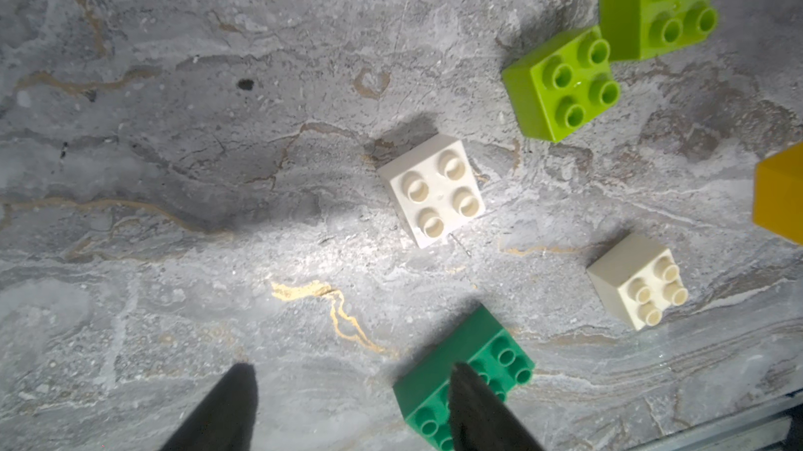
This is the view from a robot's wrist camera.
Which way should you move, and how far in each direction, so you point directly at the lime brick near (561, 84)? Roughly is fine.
right 3 in and up 3 in

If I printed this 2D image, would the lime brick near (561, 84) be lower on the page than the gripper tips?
no

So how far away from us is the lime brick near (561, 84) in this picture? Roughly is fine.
5 in

